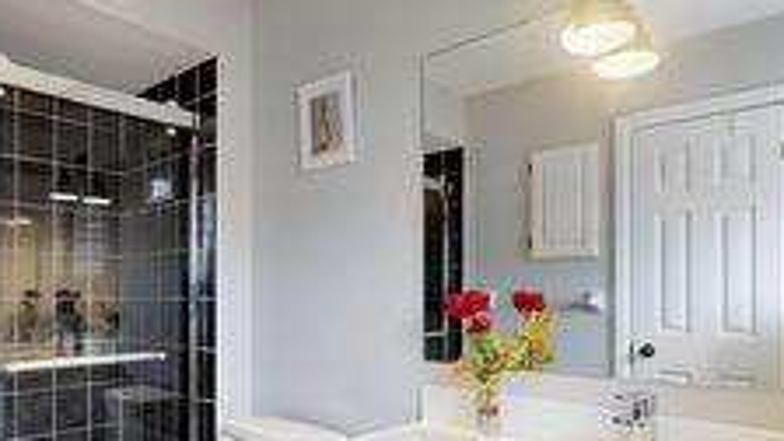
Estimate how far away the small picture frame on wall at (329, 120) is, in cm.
193.0
